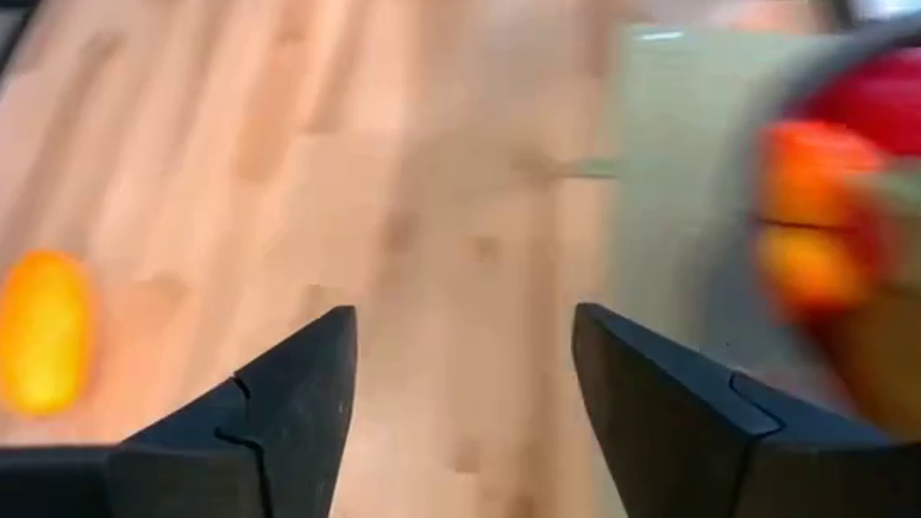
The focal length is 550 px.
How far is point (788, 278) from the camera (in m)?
0.177
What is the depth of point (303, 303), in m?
0.394
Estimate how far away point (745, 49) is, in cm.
46.6
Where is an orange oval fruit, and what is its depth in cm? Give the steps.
Position in the image: (39, 339)
Edge pixels: (27, 414), (54, 251)
Apparent size = √((54 - 27)² + (414 - 251)²) = 165 px
Physical size ≈ 11.0 cm
Depth = focal length · physical size / apparent size = 550 · 11.0 / 165 = 36.7 cm
